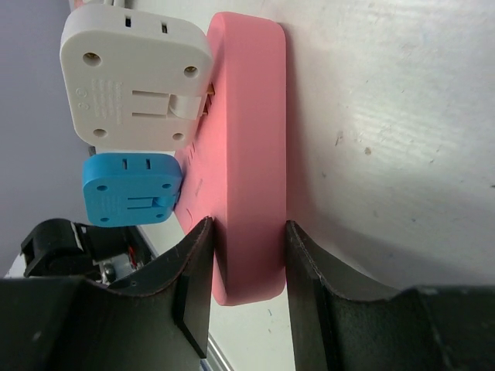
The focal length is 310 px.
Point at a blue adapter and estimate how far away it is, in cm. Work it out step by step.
Position in the image: (129, 188)
Opposite edges: (83, 190), (179, 190)
Size in the image = 179 - 83 = 96 px
True size ≈ 5.5 cm
Depth = focal length * true size / size in the image = 310 * 5.5 / 96 = 17.8 cm
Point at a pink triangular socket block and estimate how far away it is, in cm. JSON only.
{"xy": [233, 164], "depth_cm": 12.8}
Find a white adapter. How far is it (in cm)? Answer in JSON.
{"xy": [136, 67], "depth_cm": 11.4}
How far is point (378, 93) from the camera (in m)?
0.11
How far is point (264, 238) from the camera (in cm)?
13.6
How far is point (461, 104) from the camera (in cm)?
9.2
